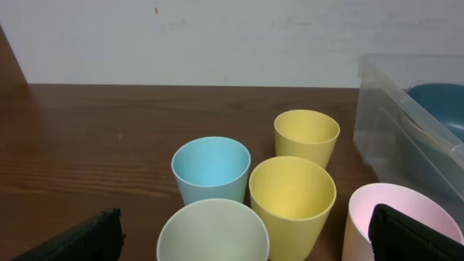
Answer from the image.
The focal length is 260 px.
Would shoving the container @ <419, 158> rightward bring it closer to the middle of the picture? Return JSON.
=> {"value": "no"}
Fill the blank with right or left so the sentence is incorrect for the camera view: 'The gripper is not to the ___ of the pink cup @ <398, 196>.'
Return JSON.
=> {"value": "left"}
